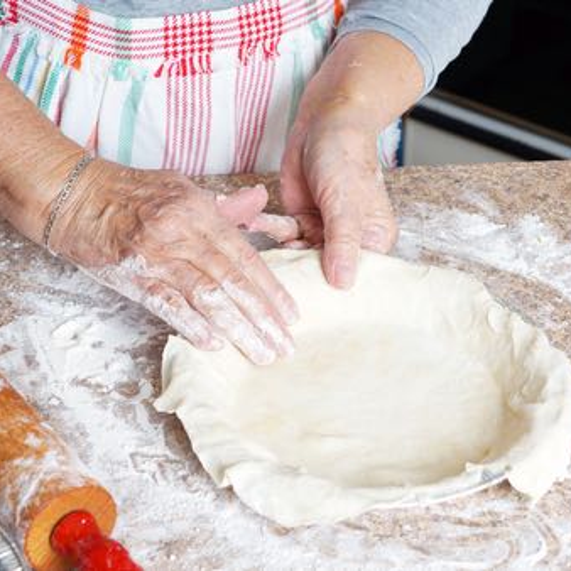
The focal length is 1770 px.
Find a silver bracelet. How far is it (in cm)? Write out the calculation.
Pixel: (65, 196)
Endpoints: (44, 245), (87, 152)
Span in pixels = sqrt((87 - 44)^2 + (245 - 152)^2) = 102 px
Real span: about 6.4 cm
Depth = focal length * real span / span in pixels = 1770 * 6.4 / 102 = 111.1 cm
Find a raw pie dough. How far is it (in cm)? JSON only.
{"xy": [379, 396], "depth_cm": 104.5}
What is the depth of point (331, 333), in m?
1.107
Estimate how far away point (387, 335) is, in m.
1.109
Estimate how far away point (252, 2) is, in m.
1.238
